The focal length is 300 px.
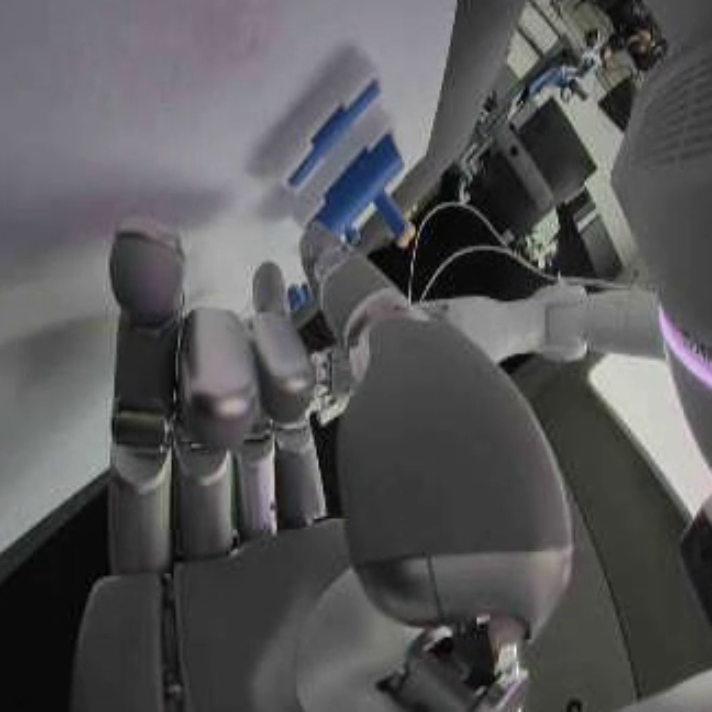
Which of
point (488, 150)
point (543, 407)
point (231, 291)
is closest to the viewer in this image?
point (231, 291)

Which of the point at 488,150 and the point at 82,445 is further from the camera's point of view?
the point at 488,150

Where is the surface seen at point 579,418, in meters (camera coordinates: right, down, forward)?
(1.910, 0.423, 2.123)

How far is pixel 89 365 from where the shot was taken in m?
0.097

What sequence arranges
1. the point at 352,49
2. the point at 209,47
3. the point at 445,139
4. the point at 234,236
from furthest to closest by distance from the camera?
1. the point at 445,139
2. the point at 234,236
3. the point at 352,49
4. the point at 209,47

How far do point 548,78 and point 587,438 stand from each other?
2129 mm

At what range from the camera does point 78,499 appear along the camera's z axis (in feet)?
0.695

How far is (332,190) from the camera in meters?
0.135

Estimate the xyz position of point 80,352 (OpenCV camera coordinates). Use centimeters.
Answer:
(-11.0, -0.1, 8.6)

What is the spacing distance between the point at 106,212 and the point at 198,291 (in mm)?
87

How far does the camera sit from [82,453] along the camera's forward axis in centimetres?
15.0

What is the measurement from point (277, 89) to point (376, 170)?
0.063m

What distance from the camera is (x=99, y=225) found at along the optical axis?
0.059 meters

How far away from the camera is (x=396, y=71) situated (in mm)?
121

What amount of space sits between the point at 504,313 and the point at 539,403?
8.224 feet

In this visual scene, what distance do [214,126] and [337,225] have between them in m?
0.080

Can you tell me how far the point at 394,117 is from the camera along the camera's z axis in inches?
6.48

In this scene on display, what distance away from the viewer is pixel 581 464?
1925mm

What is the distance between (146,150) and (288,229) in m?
0.128

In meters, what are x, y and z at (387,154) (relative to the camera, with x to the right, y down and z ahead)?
(0.016, -0.075, 0.127)

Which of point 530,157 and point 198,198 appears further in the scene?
point 530,157

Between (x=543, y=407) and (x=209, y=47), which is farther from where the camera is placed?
(x=543, y=407)

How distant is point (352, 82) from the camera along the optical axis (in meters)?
0.103
